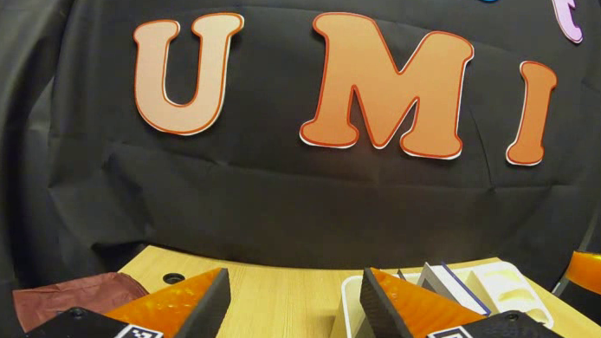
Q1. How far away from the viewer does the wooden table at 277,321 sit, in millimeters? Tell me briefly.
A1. Somewhere near 497 millimeters.

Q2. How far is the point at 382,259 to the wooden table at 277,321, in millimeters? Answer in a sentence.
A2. The distance is about 338 millimeters.

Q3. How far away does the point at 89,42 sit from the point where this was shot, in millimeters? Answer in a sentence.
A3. It's roughly 534 millimeters from the lens.

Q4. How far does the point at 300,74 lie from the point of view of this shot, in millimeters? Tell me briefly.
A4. Maybe 548 millimeters.

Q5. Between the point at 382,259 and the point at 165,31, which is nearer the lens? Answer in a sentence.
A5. The point at 165,31 is closest.

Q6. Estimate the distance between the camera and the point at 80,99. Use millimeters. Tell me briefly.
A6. About 564 millimeters from the camera.

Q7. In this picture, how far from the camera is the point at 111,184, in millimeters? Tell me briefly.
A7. Approximately 652 millimeters.

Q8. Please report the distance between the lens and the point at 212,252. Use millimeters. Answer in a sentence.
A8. I'd estimate 701 millimeters.

